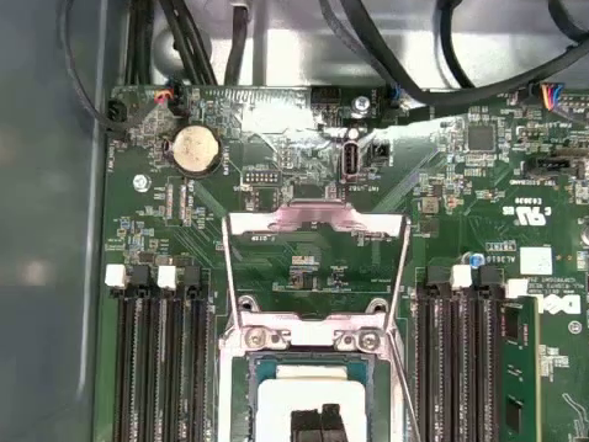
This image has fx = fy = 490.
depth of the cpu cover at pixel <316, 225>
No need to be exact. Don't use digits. Twenty centimetres.
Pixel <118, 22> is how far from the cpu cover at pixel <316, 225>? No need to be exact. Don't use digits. Thirteen centimetres.
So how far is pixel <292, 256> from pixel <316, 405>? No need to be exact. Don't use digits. Six centimetres.
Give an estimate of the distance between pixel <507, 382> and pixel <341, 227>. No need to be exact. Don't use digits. Nine centimetres.
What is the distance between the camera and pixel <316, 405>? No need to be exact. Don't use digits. Nineteen centimetres.
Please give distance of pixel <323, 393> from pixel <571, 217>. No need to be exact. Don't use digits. Thirteen centimetres.
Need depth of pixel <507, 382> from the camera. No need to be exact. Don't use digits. Nineteen centimetres.
